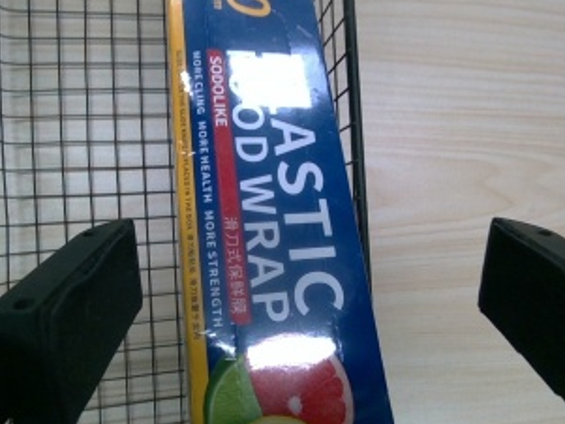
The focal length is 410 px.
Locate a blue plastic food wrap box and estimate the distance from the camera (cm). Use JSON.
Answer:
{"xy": [276, 222], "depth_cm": 11.4}

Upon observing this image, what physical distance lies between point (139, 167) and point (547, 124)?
24.2 centimetres

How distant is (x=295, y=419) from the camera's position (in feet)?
0.327

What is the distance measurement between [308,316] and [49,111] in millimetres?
166

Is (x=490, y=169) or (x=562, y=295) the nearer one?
(x=562, y=295)

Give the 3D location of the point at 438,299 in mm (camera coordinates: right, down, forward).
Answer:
(89, 50, 234)

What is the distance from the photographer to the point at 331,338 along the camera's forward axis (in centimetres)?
10.7

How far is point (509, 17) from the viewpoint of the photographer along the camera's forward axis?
25.1 cm

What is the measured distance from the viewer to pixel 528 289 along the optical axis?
3.31 inches

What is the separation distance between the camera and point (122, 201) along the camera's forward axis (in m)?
0.200

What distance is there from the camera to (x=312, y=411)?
0.101 metres

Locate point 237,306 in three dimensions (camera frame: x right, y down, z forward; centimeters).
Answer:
(-1.2, 2.4, 10.5)

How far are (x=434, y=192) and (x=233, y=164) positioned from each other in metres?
0.156

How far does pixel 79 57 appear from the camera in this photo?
7.78 inches

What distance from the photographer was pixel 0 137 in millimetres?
186

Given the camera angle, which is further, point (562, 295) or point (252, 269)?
point (252, 269)

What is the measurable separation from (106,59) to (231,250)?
0.480 feet

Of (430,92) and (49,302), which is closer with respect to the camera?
(49,302)
